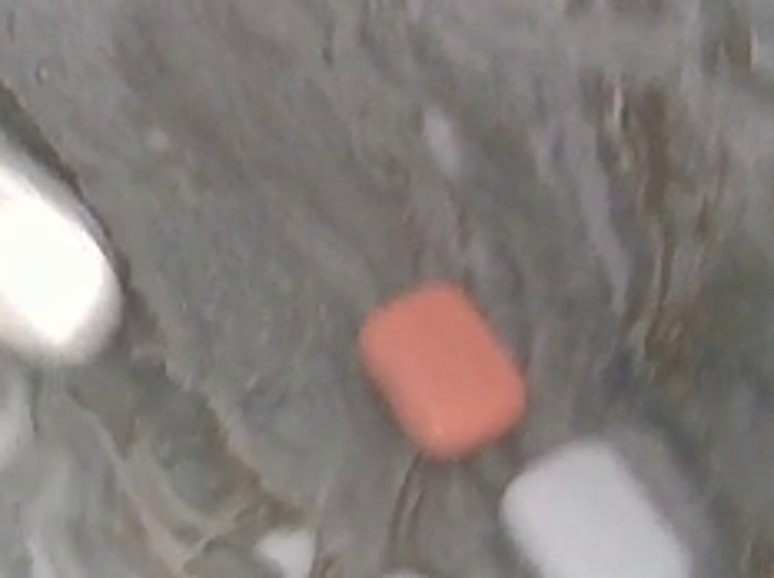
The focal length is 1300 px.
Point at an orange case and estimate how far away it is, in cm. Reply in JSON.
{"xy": [440, 370], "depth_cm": 43.9}
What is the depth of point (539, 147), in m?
0.521
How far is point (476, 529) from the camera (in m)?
0.427
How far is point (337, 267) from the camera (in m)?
0.488
